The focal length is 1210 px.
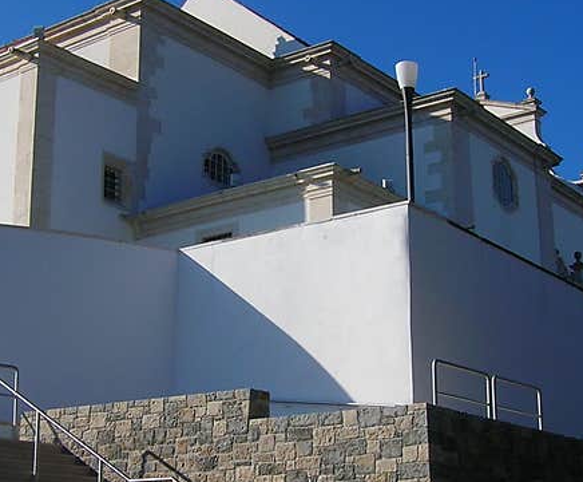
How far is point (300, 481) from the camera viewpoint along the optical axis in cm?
1408

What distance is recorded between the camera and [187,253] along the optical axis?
2154 centimetres

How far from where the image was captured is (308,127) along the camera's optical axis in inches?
1278

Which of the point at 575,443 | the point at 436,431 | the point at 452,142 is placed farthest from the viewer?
the point at 452,142

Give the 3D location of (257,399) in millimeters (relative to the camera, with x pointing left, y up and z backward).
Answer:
(428, -1989, -15052)

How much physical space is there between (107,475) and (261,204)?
452 inches

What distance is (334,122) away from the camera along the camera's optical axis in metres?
32.0

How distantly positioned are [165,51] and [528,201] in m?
11.2

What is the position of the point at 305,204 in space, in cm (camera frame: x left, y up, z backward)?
(-30, 78, -2586)

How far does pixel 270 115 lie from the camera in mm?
33498

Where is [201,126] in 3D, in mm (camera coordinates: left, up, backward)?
(2311, 2912, -31086)

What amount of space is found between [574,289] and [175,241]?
9.52 metres

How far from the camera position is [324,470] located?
1393 centimetres

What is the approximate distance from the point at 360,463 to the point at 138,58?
1775 centimetres

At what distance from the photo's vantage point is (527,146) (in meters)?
34.6

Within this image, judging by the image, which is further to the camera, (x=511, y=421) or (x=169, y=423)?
(x=511, y=421)

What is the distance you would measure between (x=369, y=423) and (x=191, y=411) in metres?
2.67

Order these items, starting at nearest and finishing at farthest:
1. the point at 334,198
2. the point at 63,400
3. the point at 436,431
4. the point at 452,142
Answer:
the point at 436,431 → the point at 63,400 → the point at 334,198 → the point at 452,142

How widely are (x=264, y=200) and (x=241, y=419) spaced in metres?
12.0

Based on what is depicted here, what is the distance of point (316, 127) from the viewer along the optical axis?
3229cm

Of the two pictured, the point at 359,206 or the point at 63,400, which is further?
the point at 359,206

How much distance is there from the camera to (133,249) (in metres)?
21.4

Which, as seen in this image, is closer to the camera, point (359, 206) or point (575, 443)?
point (575, 443)
